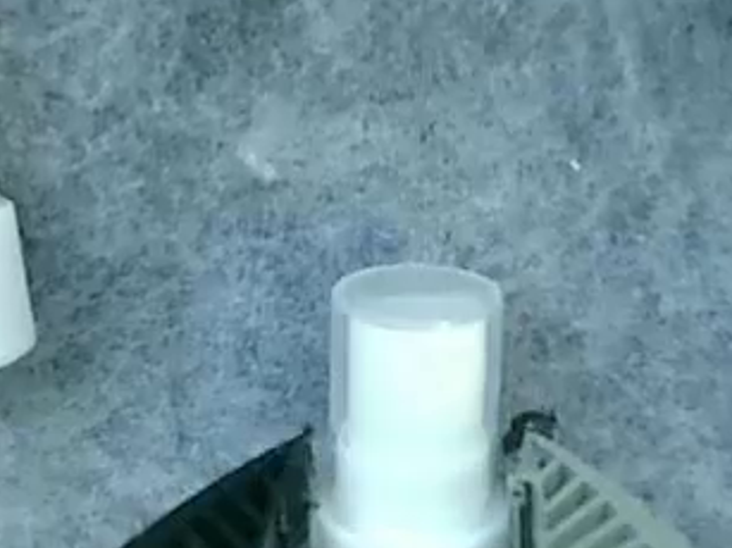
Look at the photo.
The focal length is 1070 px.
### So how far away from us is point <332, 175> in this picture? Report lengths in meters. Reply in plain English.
The picture puts point <332, 175> at a depth of 0.124 meters.

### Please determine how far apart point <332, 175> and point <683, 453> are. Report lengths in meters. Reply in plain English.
The estimated distance from point <683, 453> to point <332, 175> is 0.055 meters.

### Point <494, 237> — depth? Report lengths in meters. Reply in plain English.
From the look of it, point <494, 237> is 0.125 meters from the camera.

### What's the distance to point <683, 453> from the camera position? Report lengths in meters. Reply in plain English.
In this image, the depth of point <683, 453> is roughly 0.132 meters.

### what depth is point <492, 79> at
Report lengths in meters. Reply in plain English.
Looking through the camera, point <492, 79> is about 0.119 meters away.

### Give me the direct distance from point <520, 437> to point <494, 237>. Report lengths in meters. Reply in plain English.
The distance separating point <520, 437> and point <494, 237> is roughly 0.024 meters.

